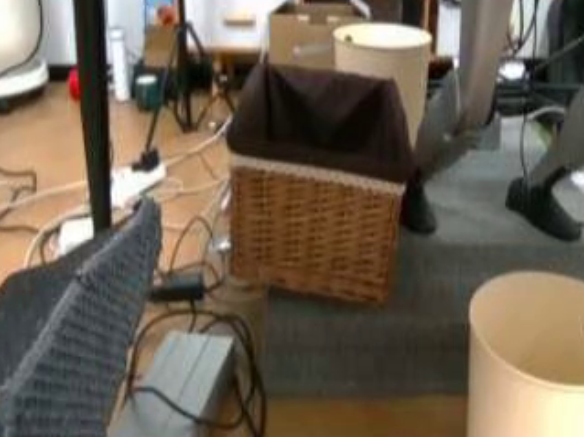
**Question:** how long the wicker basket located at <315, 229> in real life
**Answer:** 297 mm end to end.

